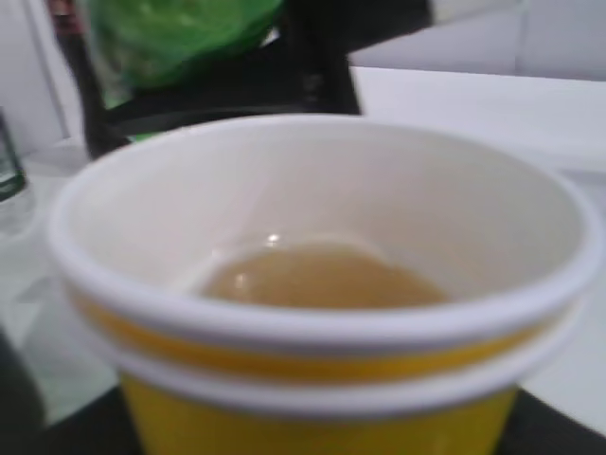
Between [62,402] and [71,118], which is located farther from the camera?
[71,118]

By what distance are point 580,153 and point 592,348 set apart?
0.221 meters

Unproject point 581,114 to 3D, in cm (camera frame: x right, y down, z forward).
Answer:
(25.9, -9.0, 43.6)

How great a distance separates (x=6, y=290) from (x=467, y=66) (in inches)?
23.59

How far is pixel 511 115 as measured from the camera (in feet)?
1.457

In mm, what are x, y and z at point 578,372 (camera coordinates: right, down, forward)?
(107, 62, 183)

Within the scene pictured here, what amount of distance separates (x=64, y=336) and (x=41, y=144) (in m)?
0.292

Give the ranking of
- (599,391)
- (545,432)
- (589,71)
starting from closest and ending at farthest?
(545,432)
(599,391)
(589,71)

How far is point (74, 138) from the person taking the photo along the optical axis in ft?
1.510

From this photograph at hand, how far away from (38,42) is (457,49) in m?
0.504

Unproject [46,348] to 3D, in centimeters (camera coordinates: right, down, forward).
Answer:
(-11.4, 6.1, 21.0)

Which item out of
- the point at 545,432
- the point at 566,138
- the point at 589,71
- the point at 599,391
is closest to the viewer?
the point at 545,432

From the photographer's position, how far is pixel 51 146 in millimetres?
446

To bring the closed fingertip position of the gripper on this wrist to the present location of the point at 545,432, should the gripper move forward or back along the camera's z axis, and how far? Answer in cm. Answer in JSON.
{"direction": "back", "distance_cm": 5.4}

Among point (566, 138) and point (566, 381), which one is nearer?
point (566, 381)

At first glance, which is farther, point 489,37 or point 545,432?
point 489,37

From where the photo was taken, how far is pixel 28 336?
218 mm

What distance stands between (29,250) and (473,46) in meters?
0.579

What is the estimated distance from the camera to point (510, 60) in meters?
0.615

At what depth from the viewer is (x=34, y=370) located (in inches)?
7.83

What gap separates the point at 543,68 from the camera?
1.977 ft

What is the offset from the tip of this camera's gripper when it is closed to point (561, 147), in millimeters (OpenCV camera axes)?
(202, -87, 254)

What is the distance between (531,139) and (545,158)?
1.50 inches

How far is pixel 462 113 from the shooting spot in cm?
45.8

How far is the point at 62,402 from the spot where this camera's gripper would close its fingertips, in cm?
12.3

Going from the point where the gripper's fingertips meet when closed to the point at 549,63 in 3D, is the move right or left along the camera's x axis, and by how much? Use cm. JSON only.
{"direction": "right", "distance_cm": 31.1}

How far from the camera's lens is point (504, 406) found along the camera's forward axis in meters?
0.075
